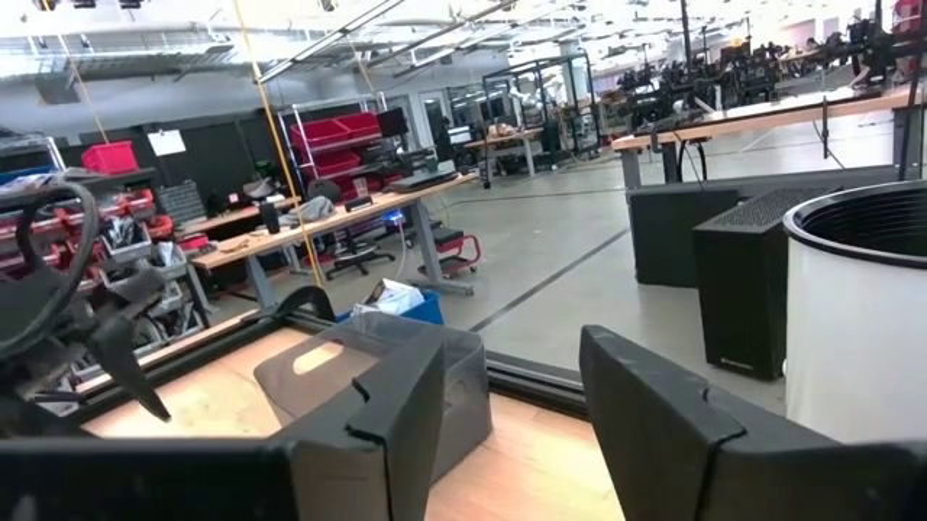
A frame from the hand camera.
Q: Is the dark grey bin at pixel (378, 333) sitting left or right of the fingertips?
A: left
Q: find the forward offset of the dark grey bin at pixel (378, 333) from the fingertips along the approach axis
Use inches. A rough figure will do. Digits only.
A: 14
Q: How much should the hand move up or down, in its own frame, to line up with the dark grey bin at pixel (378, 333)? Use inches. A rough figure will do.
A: down: 7
